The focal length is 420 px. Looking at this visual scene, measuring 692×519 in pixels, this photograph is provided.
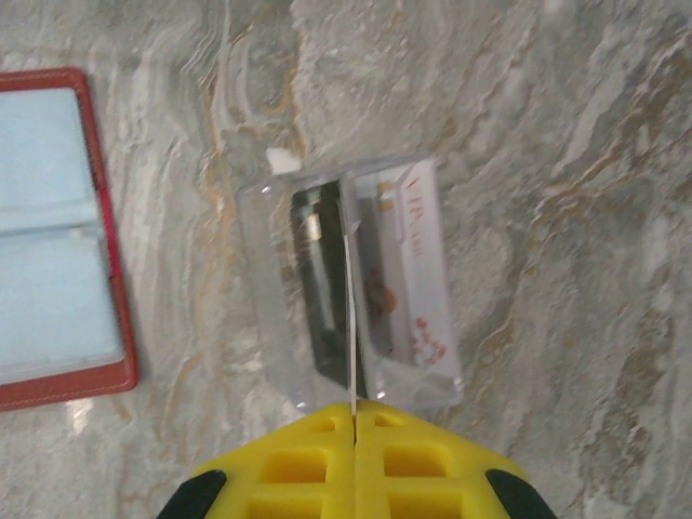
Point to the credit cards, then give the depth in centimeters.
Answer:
[411, 270], 17.6 centimeters

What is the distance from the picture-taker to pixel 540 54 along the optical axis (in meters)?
0.227

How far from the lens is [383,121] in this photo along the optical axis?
8.66 inches

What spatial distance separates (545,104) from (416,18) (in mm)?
84

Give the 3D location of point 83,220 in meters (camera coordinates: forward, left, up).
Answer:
(0.203, 0.128, 0.019)

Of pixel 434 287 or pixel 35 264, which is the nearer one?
pixel 434 287

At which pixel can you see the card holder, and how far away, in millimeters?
(54, 238), 200 millimeters

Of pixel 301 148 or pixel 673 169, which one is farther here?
pixel 673 169

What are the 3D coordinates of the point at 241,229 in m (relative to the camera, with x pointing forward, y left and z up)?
(0.217, 0.054, 0.016)

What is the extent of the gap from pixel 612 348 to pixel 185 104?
27.3 centimetres

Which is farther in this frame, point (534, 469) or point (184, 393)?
point (534, 469)

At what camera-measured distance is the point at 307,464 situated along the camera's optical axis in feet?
0.236

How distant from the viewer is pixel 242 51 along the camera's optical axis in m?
0.209

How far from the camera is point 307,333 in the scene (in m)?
0.224

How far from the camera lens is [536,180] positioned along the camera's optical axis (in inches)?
9.16

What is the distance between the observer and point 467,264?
0.762 feet

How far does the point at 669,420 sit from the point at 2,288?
14.76 inches

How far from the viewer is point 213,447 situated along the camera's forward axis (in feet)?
0.737

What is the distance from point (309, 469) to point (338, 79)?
0.632 ft
